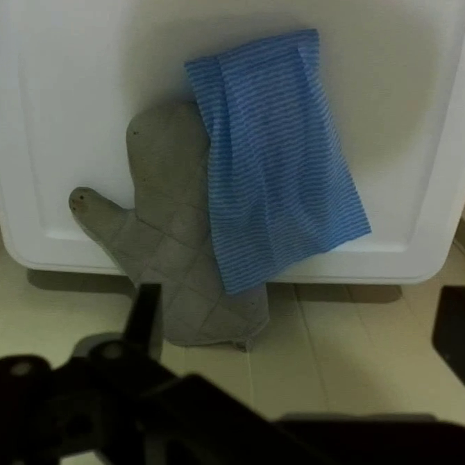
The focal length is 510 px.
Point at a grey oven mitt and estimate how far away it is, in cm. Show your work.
Pixel: (168, 230)
Edge pixels: (126, 140), (205, 345)
Size in the image = √((205 − 126)² + (345 − 140)²) = 220 px
Physical size ≈ 27.3 cm
Depth = focal length × physical size / size in the image = 510 × 27.3 / 220 = 63.3 cm
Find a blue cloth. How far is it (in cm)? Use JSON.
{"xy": [278, 159], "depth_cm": 56.3}
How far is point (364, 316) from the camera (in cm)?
73.8
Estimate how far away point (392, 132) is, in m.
0.575
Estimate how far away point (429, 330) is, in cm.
71.4
